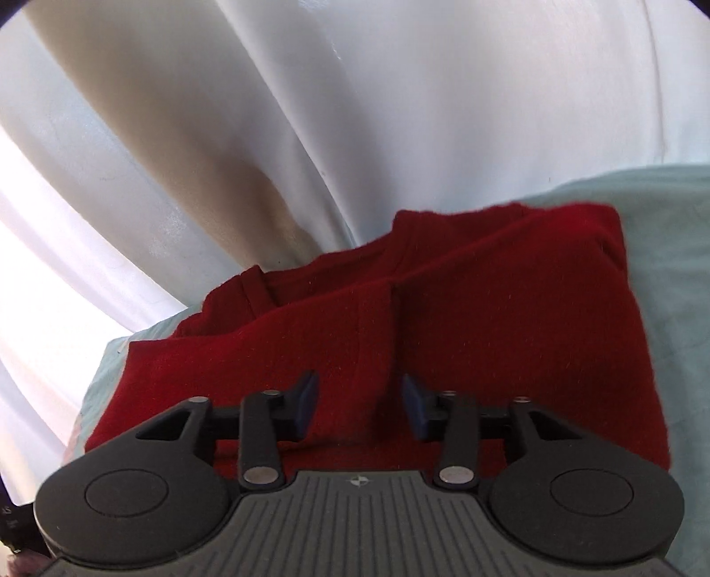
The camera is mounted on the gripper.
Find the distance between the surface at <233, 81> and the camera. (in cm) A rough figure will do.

21 centimetres

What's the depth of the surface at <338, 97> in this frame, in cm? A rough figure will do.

22 centimetres

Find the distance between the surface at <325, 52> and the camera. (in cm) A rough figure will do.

19 centimetres

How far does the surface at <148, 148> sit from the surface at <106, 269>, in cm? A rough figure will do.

29 centimetres

